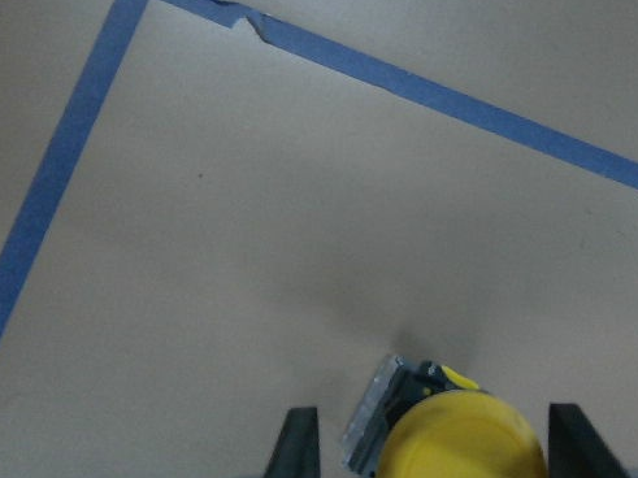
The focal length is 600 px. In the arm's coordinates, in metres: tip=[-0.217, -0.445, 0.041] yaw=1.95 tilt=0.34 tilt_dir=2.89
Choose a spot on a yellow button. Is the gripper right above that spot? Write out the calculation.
Yellow button: pixel (460, 461)
Going straight down, the gripper lands at: (432, 440)
Gap right in the image ≈ 0.001 m
Gap up in the image ≈ -0.002 m
Image right, in the arm's axes = (cos(yaw), sin(yaw)) = (cos(1.95), sin(1.95)) = (-0.370, 0.929)
Image up, in the arm's axes = (-sin(yaw), cos(yaw)) = (-0.929, -0.370)
Move = gap right · image right + gap up · image up = 0.001 · (-0.370, 0.929) + (-0.002) · (-0.929, -0.370) = (0.001, 0.002) m
Goal = tip + move = (-0.217, -0.445) + (0.001, 0.002) = (-0.216, -0.443) m
Distance to move = √(0.001² + 0.002²) = 0.002 m
Lined up (within 0.02 m)? 0.002 < 0.02, so yes
